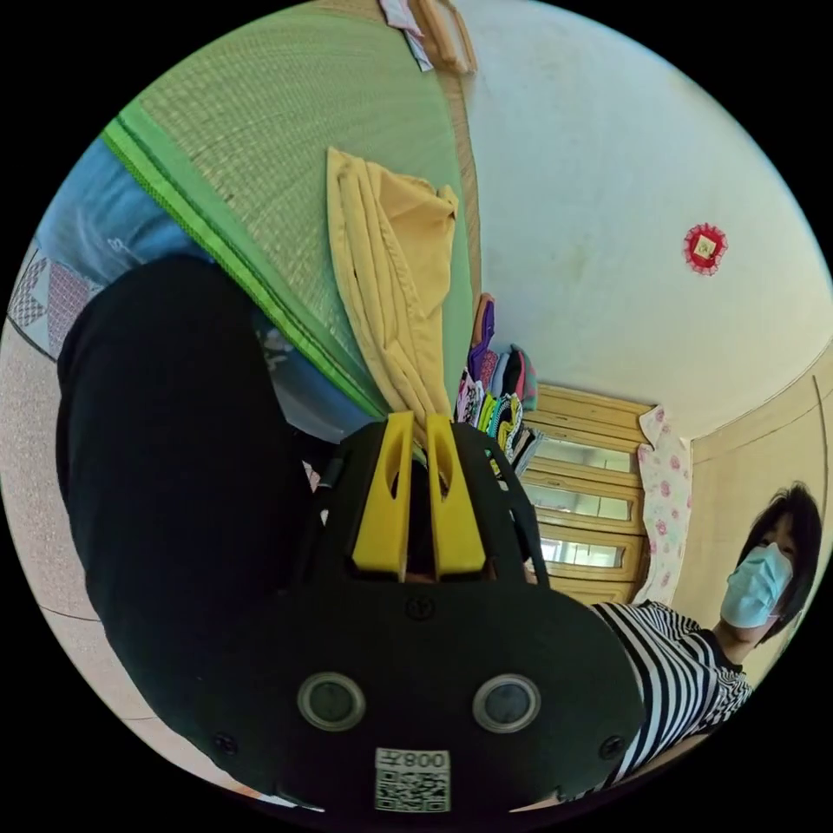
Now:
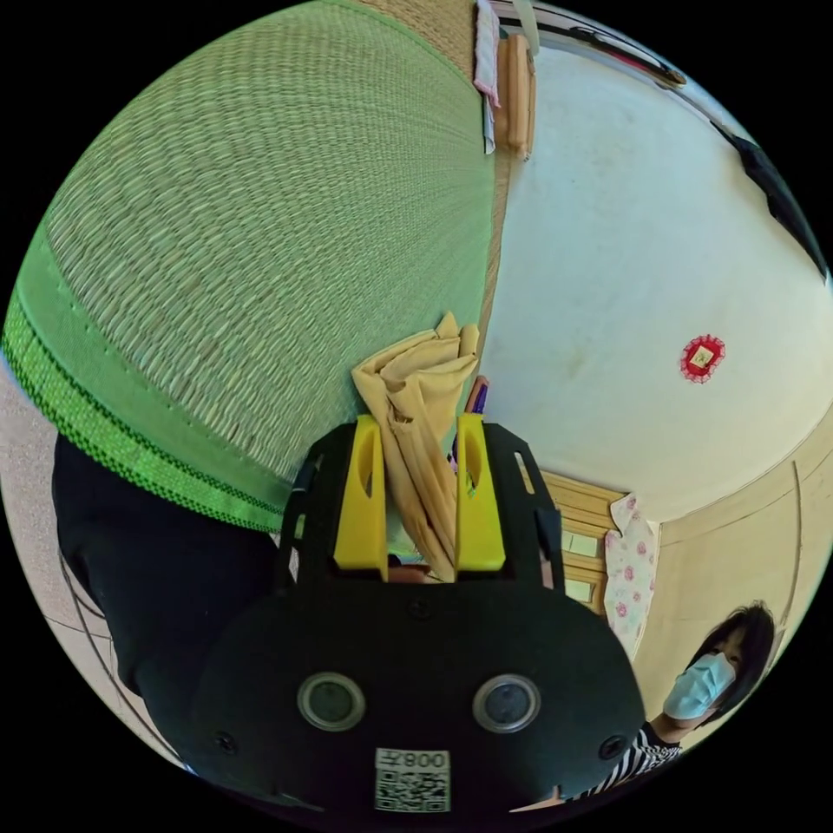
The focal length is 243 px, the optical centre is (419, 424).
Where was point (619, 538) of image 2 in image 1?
[651, 452]
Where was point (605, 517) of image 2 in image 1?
[635, 431]
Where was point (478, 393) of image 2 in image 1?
[485, 311]
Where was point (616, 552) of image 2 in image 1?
[650, 466]
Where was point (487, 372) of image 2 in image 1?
[489, 287]
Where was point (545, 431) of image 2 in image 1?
[561, 343]
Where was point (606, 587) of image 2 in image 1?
[644, 504]
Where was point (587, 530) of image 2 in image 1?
[618, 445]
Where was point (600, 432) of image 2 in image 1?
[616, 337]
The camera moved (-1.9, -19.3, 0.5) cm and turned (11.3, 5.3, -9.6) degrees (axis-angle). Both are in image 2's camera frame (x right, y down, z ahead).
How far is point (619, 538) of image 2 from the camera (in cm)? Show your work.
Match in image 1: (651, 452)
Lens distortion: too large to triangulate
Depth by eye ≈ 203.4 cm
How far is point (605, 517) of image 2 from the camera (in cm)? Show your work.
Match in image 1: (635, 431)
Lens distortion: too large to triangulate
Depth by eye ≈ 222.8 cm
